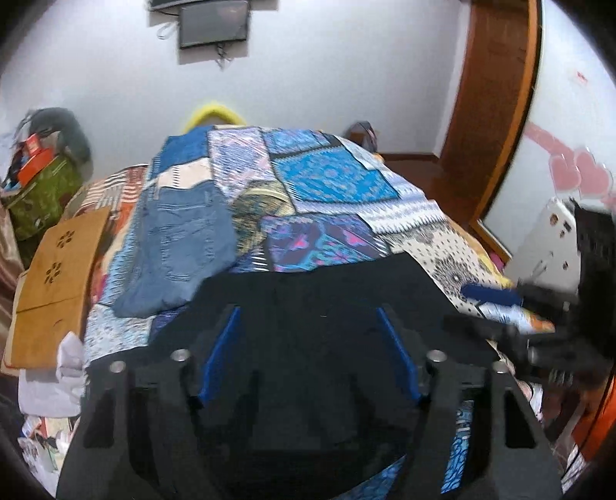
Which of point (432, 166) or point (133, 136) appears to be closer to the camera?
point (133, 136)

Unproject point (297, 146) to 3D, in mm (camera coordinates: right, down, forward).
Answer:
(-36, -313, 676)

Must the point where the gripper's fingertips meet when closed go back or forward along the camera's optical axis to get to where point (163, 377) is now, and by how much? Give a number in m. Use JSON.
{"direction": "back", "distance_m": 0.073}

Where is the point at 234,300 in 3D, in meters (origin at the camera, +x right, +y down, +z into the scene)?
(-0.078, 0.054, 0.237)

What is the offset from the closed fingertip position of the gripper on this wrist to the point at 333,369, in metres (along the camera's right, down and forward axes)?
(0.022, 0.069, 0.054)

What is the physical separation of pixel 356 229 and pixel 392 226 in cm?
9.1

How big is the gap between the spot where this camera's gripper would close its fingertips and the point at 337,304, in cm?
11.5

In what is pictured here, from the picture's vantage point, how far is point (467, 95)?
145.6 cm

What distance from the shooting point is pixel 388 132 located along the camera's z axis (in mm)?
1787

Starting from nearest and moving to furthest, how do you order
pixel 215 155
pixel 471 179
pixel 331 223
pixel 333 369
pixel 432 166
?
1. pixel 333 369
2. pixel 331 223
3. pixel 215 155
4. pixel 471 179
5. pixel 432 166

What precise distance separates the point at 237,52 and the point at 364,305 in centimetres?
148.9

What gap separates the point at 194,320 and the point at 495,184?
1.571 m

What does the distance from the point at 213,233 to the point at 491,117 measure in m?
2.211

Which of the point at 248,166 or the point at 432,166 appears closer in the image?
the point at 248,166

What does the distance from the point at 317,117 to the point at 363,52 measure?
622 millimetres

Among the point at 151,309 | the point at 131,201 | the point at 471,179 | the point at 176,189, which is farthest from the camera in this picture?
the point at 471,179

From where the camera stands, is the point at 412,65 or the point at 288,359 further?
the point at 412,65

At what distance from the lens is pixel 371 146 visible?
1.534 m

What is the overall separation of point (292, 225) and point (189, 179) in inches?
14.19

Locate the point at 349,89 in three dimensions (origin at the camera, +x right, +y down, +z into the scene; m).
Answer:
(0.293, -1.138, 1.398)

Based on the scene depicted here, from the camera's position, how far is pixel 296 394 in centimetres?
16.6

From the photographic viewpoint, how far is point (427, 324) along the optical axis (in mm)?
225

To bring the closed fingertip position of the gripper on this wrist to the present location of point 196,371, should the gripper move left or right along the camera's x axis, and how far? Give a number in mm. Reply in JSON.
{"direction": "left", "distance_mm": 38}

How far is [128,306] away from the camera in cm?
28.2

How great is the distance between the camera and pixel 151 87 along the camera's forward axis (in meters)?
0.902

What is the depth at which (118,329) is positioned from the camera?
0.821ft

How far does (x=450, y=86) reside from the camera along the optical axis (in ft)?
5.166
